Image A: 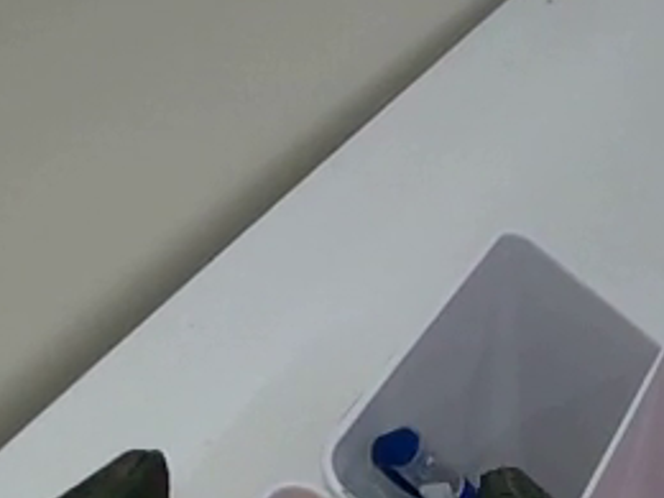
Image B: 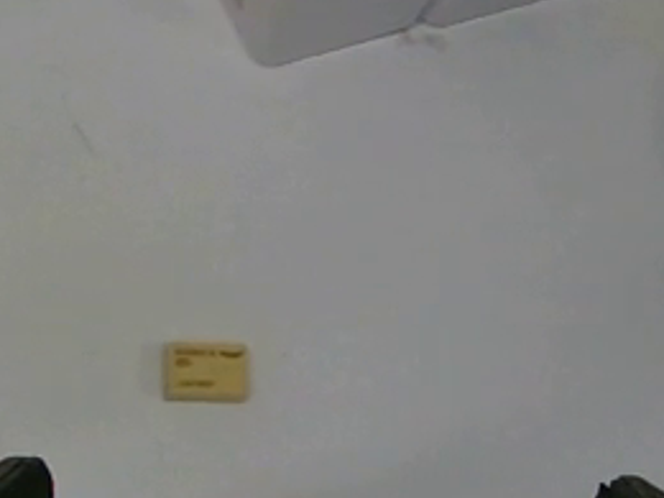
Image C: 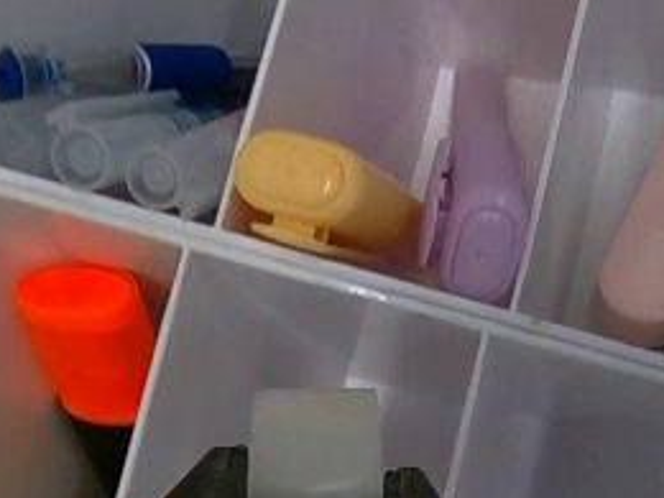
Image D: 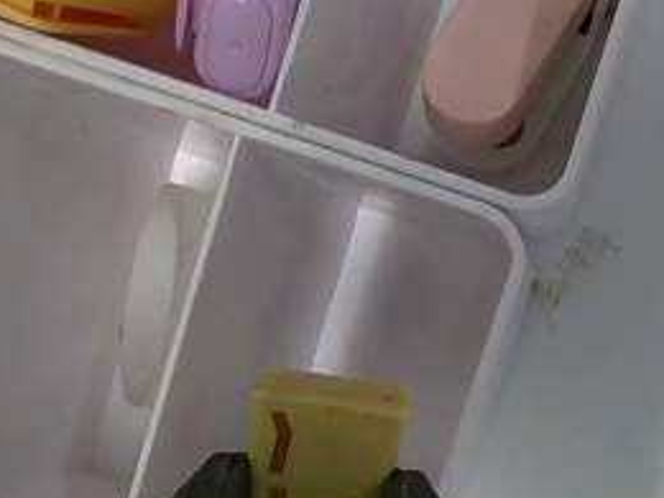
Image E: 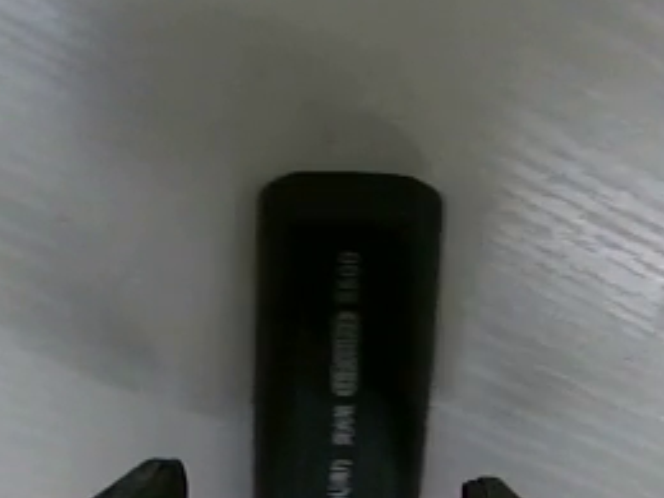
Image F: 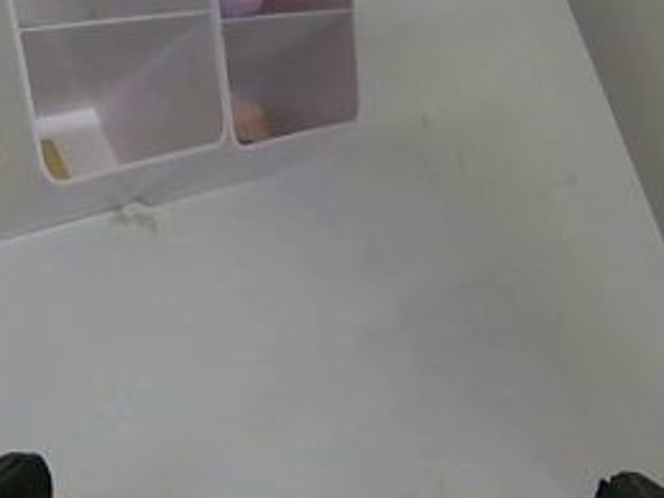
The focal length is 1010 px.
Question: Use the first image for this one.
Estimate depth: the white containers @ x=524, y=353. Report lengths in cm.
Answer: 27.1 cm

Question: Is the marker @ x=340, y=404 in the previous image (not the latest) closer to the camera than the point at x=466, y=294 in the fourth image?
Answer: yes

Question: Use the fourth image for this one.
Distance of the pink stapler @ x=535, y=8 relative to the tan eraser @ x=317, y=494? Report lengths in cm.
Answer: 11.7 cm

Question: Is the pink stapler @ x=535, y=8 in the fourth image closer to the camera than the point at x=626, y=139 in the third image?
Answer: yes

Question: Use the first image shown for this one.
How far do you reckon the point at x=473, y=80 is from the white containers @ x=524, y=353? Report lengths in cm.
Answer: 33.4 cm

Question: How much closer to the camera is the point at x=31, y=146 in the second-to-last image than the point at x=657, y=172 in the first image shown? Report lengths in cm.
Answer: 38.2 cm

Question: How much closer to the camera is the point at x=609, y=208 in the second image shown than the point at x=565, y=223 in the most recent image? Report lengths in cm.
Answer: 26.0 cm

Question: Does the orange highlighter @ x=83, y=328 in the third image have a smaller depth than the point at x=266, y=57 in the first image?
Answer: yes

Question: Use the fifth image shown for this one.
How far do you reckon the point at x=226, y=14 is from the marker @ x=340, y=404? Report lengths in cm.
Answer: 5.4 cm

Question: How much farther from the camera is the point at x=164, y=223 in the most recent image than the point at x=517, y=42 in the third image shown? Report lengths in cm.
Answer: 21.1 cm

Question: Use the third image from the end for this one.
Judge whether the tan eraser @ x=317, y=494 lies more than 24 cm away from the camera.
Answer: no

